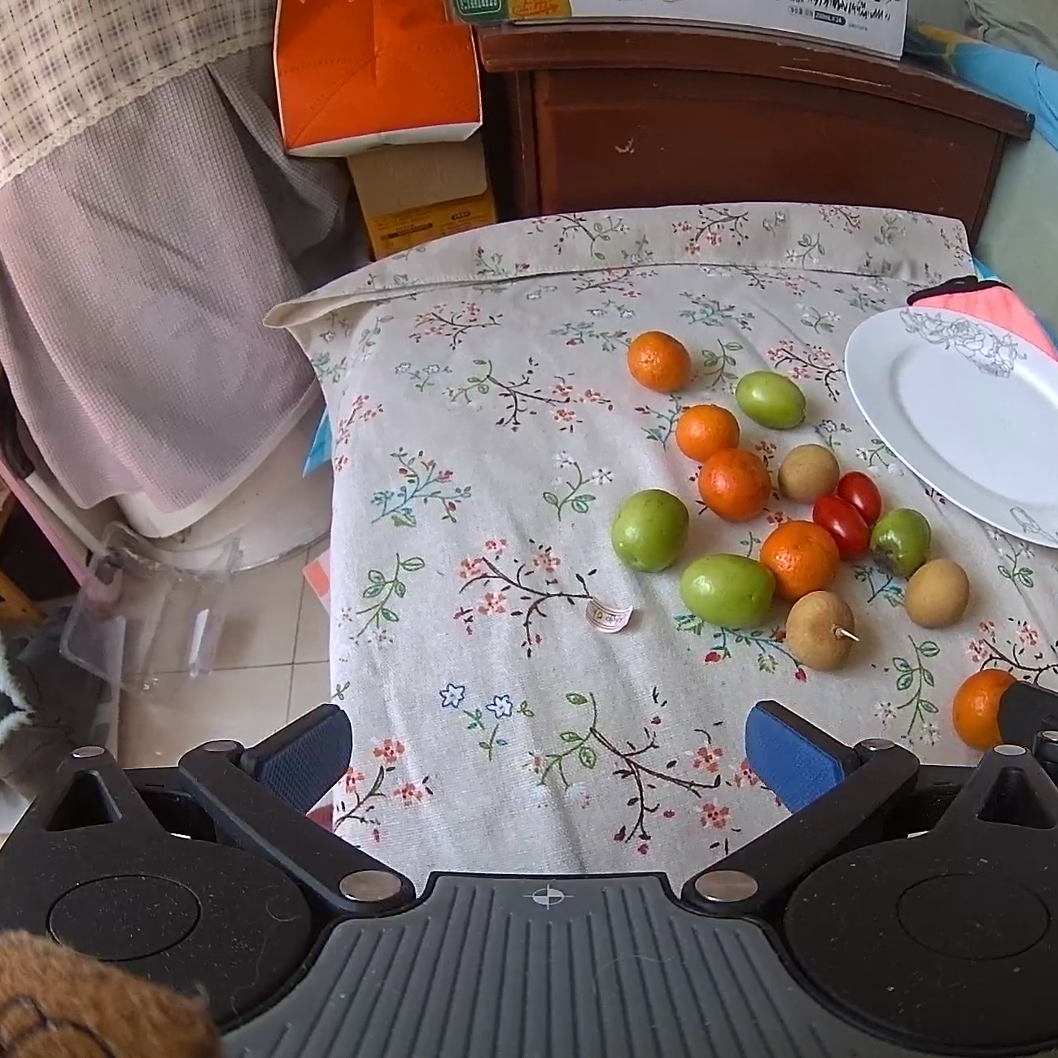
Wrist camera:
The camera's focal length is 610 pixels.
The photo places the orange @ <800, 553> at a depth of 21.7cm.
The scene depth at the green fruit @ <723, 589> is 21.4cm.
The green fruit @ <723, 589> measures 3.5cm across.
